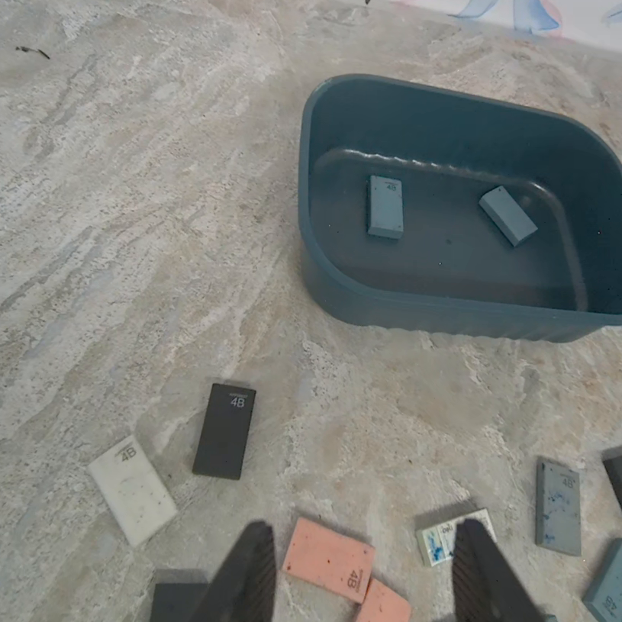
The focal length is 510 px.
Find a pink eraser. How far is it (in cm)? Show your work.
Location: (329, 559)
Opposite edges: (290, 543), (369, 576)
Apparent size = sqrt((369 - 290)^2 + (576 - 543)^2) = 86 px
True size ≈ 4.3 cm
Distance = focal length * true size / apparent size = 510 * 4.3 / 86 = 25.5 cm
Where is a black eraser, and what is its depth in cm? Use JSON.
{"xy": [233, 401], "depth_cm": 28.5}
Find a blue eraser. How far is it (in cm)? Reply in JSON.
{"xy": [619, 588], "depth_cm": 29.4}
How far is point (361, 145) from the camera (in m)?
0.397
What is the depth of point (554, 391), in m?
0.356
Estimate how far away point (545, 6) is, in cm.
56.9
